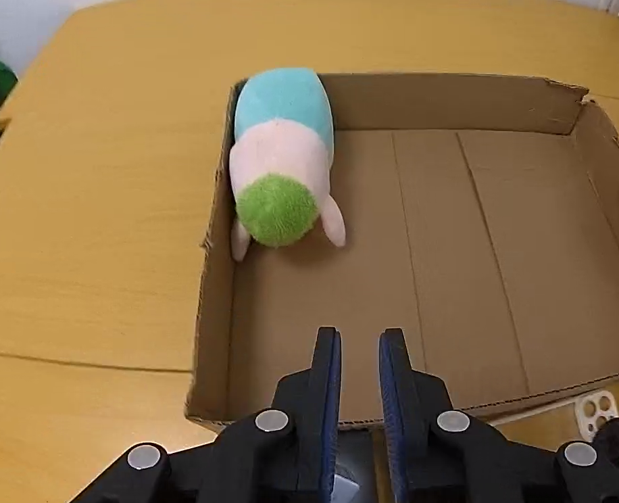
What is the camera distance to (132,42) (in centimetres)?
60.6

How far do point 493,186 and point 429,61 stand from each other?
0.792ft

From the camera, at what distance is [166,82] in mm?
536

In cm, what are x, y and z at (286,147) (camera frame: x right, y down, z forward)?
(-2.0, -8.4, 32.8)

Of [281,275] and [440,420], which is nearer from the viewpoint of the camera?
[440,420]

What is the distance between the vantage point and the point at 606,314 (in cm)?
33.5

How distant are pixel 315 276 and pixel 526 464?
31.5cm

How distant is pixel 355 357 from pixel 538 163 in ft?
1.05

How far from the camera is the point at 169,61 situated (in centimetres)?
56.4

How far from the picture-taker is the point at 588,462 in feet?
0.18

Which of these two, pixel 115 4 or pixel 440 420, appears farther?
pixel 115 4

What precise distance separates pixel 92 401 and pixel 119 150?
30.4 cm

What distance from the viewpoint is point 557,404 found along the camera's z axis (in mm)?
293

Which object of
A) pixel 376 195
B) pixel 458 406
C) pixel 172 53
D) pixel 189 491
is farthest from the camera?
pixel 172 53

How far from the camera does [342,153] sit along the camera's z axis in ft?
1.47

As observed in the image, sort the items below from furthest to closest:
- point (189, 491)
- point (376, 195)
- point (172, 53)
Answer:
point (172, 53) > point (376, 195) > point (189, 491)

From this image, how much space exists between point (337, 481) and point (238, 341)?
0.477 ft

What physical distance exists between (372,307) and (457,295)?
0.08 meters

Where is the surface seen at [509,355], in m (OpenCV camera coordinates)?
(0.172, 0.095, 0.326)

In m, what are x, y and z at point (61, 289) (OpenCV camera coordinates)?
(-0.256, 0.042, 0.369)

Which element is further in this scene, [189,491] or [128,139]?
[128,139]

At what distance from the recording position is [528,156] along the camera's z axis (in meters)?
0.44

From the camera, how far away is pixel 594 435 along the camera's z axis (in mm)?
277
